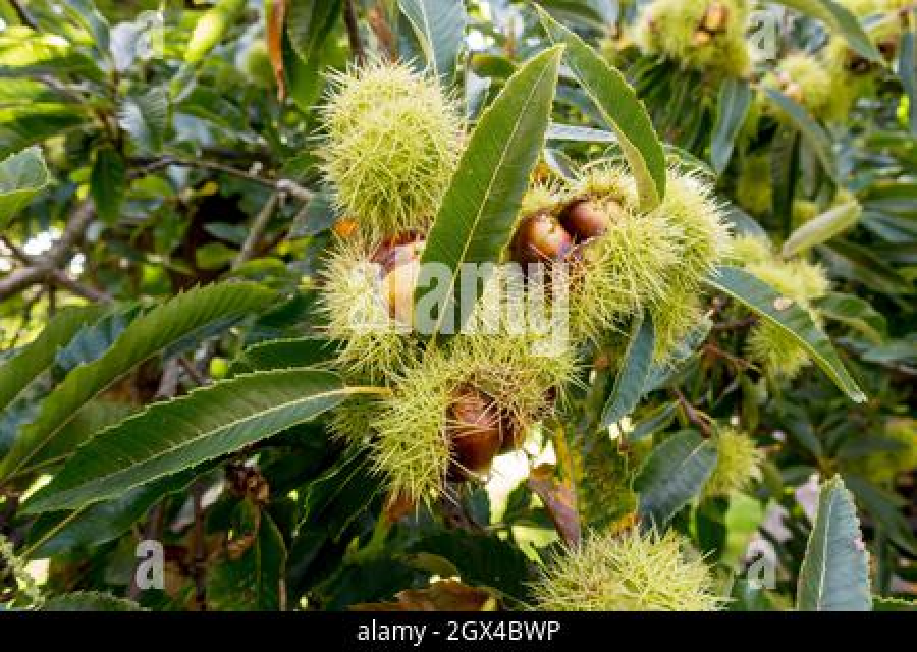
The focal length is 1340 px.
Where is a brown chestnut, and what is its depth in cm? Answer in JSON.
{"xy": [541, 239], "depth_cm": 51.2}
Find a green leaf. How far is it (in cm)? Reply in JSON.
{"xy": [188, 435], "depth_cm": 48.8}
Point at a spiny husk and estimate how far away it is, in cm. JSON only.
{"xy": [437, 394], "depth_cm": 49.1}
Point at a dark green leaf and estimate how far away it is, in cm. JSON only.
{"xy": [785, 322], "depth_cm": 54.6}
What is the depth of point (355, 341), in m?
0.500
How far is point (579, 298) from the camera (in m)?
0.512
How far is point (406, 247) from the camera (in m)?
0.510
